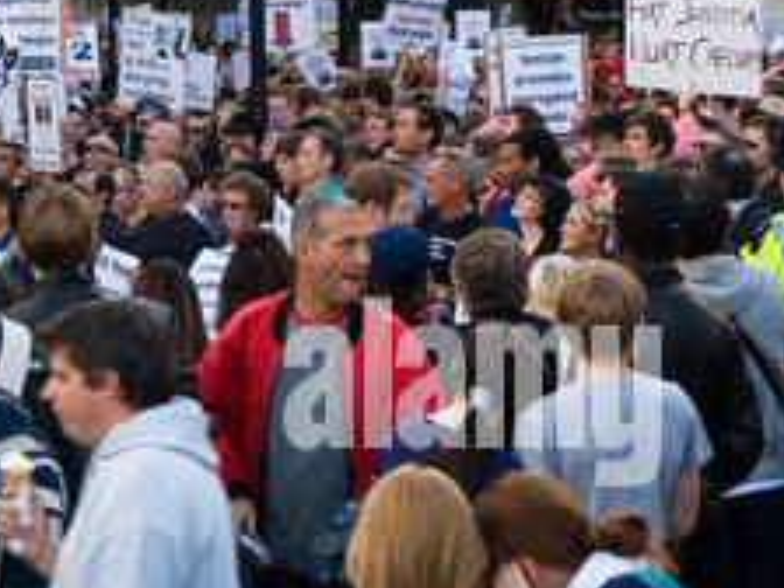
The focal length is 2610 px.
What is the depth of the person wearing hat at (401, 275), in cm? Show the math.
Edge pixels: (409, 225), (408, 325)
Physical span ≈ 27.4 cm
Span in pixels = √((409 − 408)² + (325 − 225)²) = 100 px
Depth = focal length × physical span ÷ span in pixels = 2610 × 27.4 ÷ 100 = 715.1 cm
